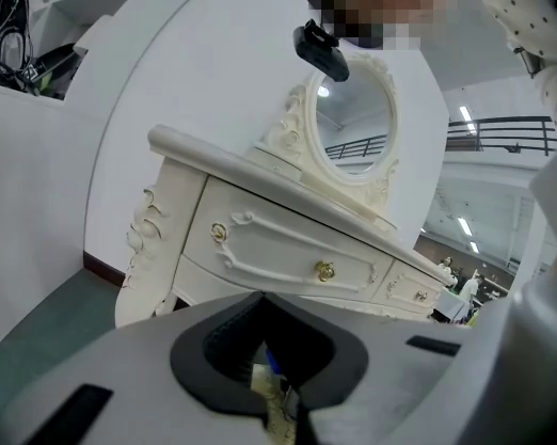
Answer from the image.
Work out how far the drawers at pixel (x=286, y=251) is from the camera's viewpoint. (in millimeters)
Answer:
The camera is 213 millimetres from the drawers at pixel (x=286, y=251).
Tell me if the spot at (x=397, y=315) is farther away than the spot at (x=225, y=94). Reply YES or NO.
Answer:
NO
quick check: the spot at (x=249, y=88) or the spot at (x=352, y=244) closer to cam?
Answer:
Looks like the spot at (x=352, y=244).
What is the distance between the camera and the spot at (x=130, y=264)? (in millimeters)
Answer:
It's 187 millimetres away.
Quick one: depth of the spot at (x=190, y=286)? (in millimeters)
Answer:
Close to 214 millimetres.
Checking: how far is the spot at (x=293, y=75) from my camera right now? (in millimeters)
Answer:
It's 530 millimetres away.
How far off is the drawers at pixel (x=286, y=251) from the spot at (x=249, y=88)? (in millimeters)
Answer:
Somewhere around 646 millimetres.
